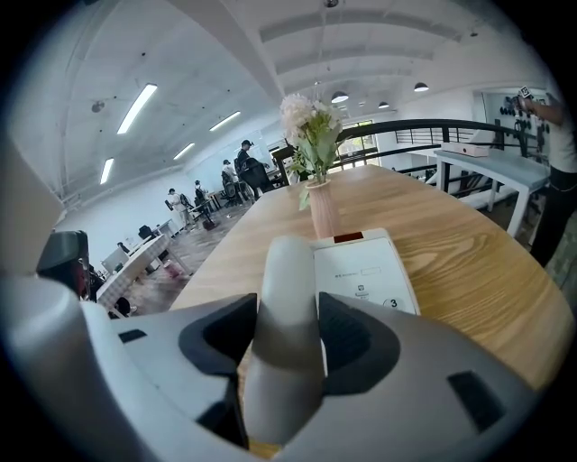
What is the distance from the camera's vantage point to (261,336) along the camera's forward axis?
0.08 m

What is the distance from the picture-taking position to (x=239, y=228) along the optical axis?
556mm

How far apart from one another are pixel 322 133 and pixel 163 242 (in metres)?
2.17

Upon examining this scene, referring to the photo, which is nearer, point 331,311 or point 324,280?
point 331,311

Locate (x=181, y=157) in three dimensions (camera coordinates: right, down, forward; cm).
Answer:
(-448.7, -298.0, 452.1)

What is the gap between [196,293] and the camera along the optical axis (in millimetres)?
285

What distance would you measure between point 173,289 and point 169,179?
4.96m

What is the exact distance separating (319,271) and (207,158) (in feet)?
20.59

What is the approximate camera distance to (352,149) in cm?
616.1

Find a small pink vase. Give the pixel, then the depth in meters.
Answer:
(323, 207), 0.236 meters

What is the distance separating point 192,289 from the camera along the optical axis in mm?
303

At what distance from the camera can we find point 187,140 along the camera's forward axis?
4.16 m

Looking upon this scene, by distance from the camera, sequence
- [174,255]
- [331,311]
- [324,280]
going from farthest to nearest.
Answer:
[174,255] > [324,280] > [331,311]

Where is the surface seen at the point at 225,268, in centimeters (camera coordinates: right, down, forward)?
(-16.6, 11.0, 33.9)

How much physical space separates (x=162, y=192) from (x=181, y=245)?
2.80 m

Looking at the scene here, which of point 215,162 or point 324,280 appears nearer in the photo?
point 324,280

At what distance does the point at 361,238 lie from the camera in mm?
164

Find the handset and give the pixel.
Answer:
[288, 271]

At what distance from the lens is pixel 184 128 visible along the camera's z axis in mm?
3487
